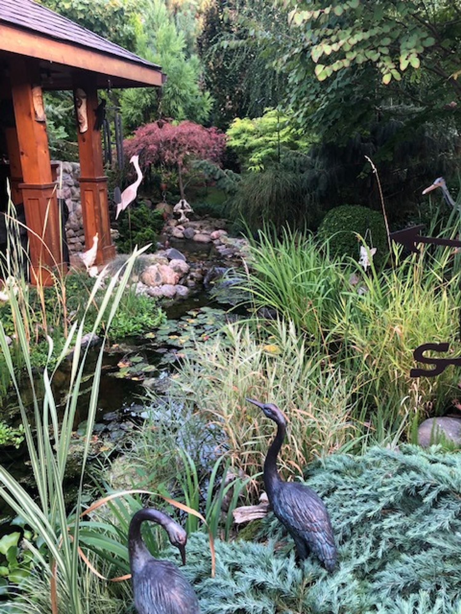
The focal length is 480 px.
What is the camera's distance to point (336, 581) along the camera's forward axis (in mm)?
1071

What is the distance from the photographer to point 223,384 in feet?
6.59

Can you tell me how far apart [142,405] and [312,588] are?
6.58ft

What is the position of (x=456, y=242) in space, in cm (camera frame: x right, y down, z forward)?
(73, -21, 154)

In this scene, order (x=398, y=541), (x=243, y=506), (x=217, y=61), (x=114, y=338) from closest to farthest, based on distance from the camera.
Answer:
1. (x=398, y=541)
2. (x=243, y=506)
3. (x=114, y=338)
4. (x=217, y=61)

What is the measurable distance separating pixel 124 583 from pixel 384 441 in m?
1.03

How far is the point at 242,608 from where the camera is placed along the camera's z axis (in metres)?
1.07

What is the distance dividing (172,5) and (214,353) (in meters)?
16.9

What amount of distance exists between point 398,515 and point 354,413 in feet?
2.97

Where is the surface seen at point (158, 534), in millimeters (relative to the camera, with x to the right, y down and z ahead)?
(-222, 701, 1469)

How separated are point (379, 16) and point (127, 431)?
110 inches

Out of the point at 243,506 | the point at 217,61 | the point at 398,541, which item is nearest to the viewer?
the point at 398,541

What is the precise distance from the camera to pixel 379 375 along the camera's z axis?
6.63 feet

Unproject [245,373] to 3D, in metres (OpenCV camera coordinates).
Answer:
(0.06, 0.28, 2.01)

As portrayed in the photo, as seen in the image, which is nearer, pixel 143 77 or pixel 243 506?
pixel 243 506

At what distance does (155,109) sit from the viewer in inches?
395

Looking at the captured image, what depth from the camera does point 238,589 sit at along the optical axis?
108 centimetres

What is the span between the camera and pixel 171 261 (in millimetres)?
6121

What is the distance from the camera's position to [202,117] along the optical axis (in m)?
10.6

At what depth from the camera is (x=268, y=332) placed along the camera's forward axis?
8.59ft

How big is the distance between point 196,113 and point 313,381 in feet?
31.4

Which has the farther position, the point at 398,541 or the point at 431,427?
the point at 431,427
